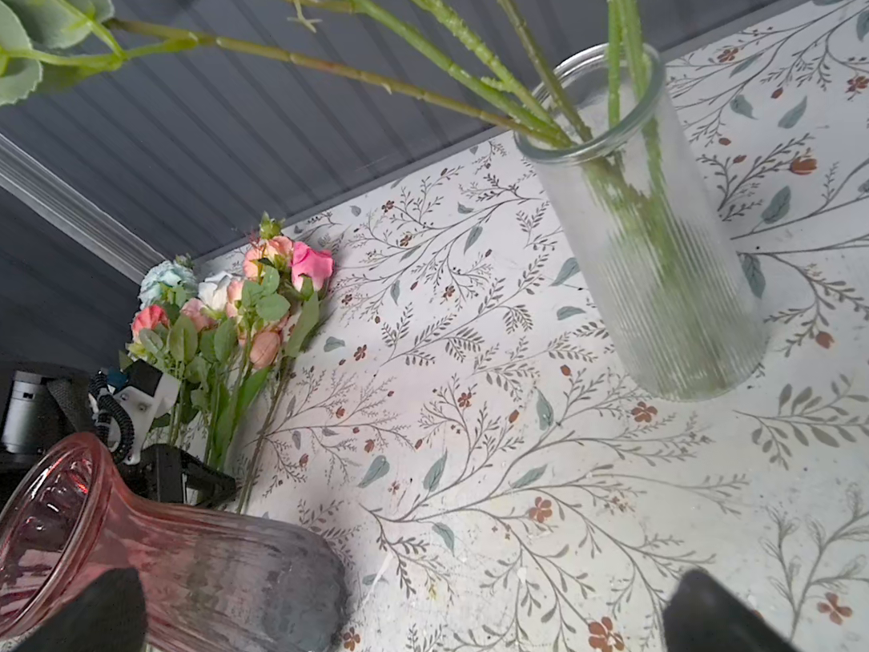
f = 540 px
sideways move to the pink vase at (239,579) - left by 4.0 inches
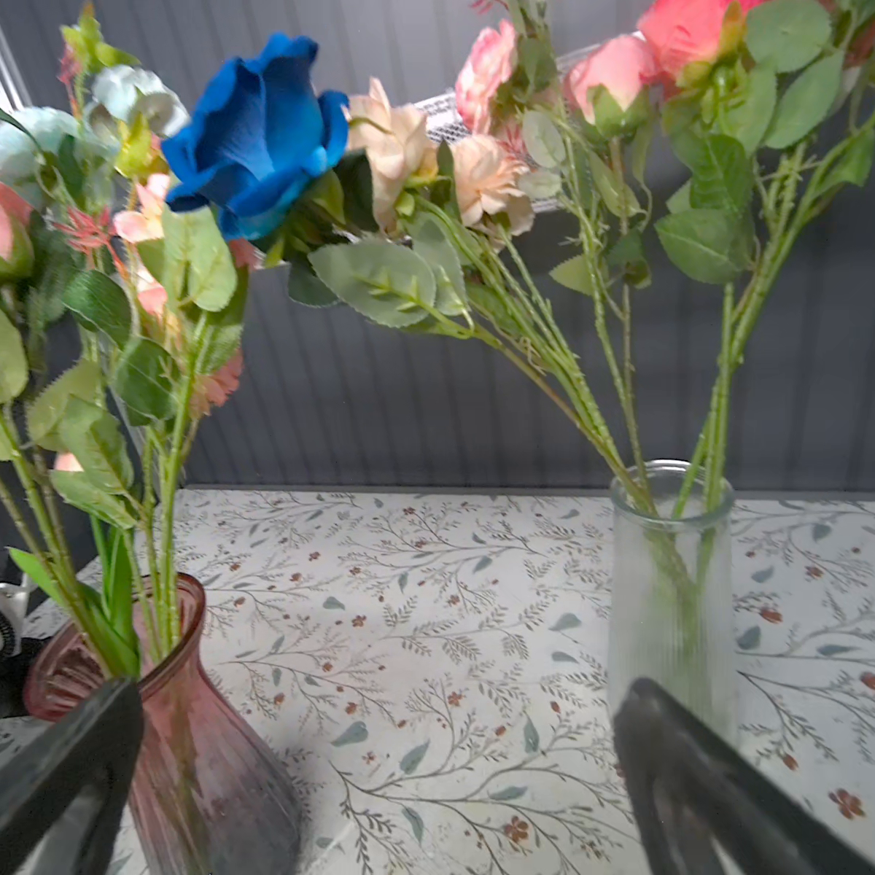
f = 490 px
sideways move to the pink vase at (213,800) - left by 3.9 inches
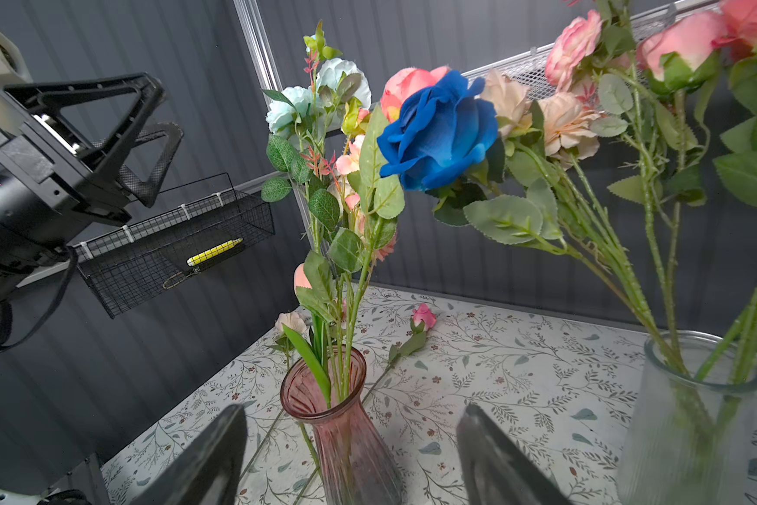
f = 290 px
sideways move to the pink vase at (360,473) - right by 0.5 inches
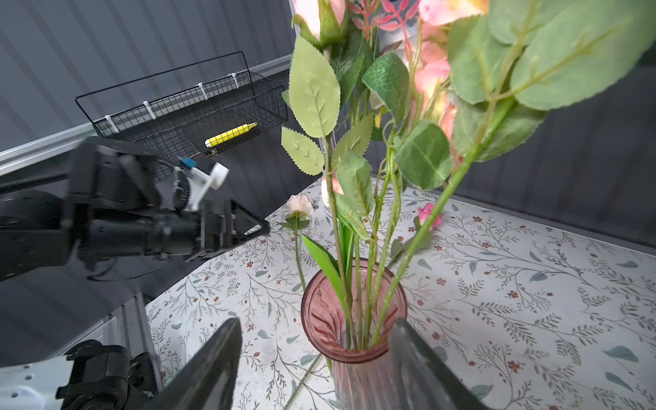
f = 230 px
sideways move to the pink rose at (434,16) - right by 2.8 inches
